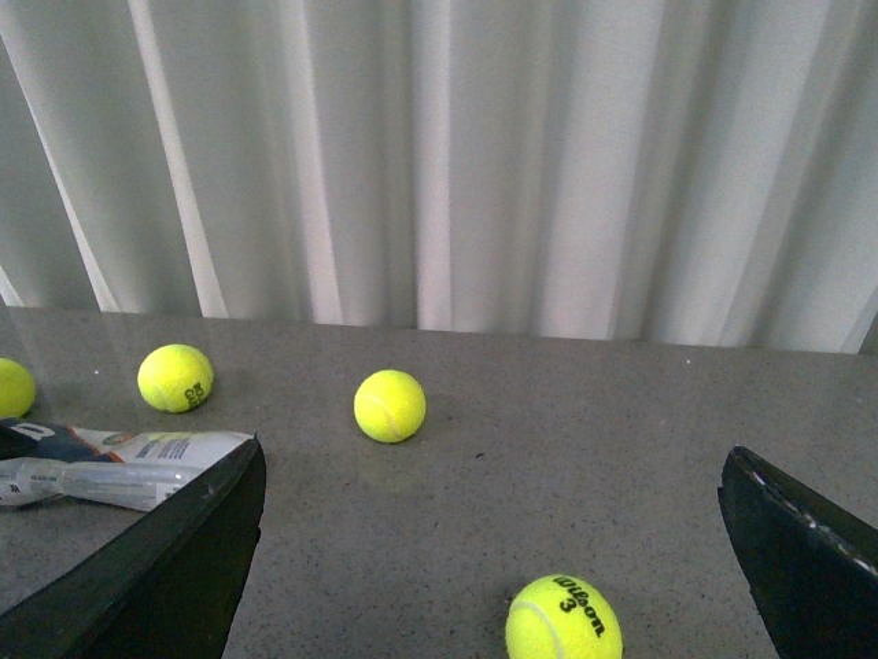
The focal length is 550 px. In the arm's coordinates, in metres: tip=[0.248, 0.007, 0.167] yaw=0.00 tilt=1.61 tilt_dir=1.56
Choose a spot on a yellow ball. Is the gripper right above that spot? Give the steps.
Yellow ball: pixel (559, 617)
Spot straight below the gripper: below the picture
Gap right in the picture ~ 0.053 m
Gap up in the picture ~ 0.117 m
Picture right, in the arm's axes = (cos(yaw), sin(yaw)) = (cos(0.00), sin(0.00)) = (1.000, 0.000)
Picture up, in the arm's axes = (-sin(yaw), cos(yaw)) = (0.000, 1.000)
Move = gap right * picture right + gap up * picture up = 0.053 * (1.000, 0.000) + 0.117 * (0.000, 1.000) = (0.053, 0.117) m
Target = tip + move = (0.248, 0.007) + (0.053, 0.117) = (0.301, 0.124) m
Length of the move = sqrt(0.053**2 + 0.117**2) = 0.128 m
Lined up (within 0.02 m)? 0.128 >= 0.02, so no
